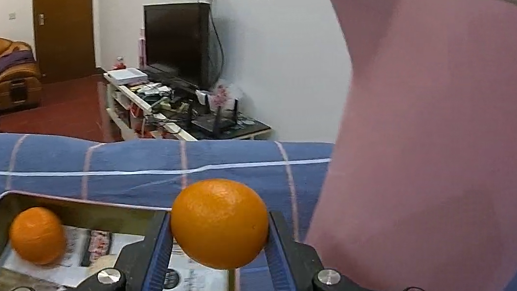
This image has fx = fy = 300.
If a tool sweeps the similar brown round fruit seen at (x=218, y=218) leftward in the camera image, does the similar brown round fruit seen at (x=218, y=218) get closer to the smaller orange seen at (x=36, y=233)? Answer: yes
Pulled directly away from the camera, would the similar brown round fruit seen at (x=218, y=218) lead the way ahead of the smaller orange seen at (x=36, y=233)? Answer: no
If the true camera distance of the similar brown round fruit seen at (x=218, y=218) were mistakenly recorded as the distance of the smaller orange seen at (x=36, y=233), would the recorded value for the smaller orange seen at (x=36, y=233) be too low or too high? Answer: too low
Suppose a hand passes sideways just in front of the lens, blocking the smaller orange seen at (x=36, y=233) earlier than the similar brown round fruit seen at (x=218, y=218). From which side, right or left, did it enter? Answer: left
